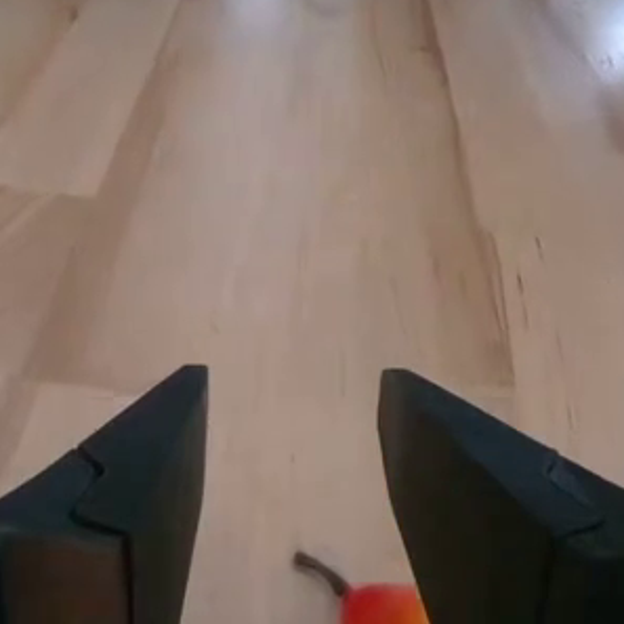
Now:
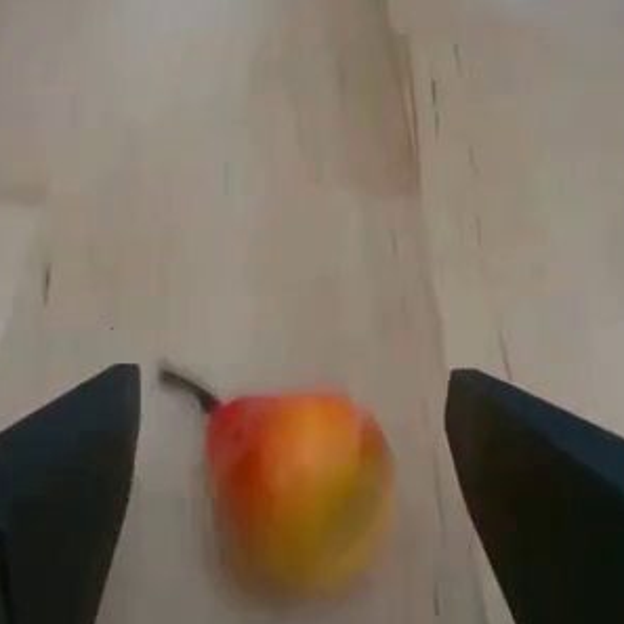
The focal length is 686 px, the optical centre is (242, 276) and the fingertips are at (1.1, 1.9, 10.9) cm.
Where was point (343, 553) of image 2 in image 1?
out of view
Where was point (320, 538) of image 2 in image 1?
out of view
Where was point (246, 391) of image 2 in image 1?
[376, 576]
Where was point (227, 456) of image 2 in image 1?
out of view
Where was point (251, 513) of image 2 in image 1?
out of view
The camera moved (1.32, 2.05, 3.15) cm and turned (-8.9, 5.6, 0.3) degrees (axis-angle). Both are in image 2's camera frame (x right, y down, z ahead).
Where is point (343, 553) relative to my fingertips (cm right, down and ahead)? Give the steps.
In image 1: out of view, so can't triangulate
Estimated depth ≈ 10.3 cm
Right of the camera = (x - centre x) · depth / focal length = (343 - 242) · 10.3 / 686 = 1.5 cm
Down from the camera = (y - centre y) · depth / focal length = (553 - 276) · 10.3 / 686 = 4.2 cm
From the fingertips = (right, down, depth) - fingertips = (1.5, 4.2, 10.3) - (1.1, 1.9, 10.9) = (0.4, 2.3, -0.6) cm
Between the fingers? no
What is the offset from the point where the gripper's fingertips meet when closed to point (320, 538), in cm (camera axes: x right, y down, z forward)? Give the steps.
In image 1: out of view, so can't triangulate
Estimated depth ≈ 10.1 cm
Right of the camera = (x - centre x) · depth / focal length = (320 - 242) · 10.1 / 686 = 1.1 cm
Down from the camera = (y - centre y) · depth / focal length = (538 - 276) · 10.1 / 686 = 3.9 cm
From the fingertips = (right, down, depth) - fingertips = (1.1, 3.9, 10.1) - (1.1, 1.9, 10.9) = (0.0, 2.0, -0.8) cm
Between the fingers? maybe
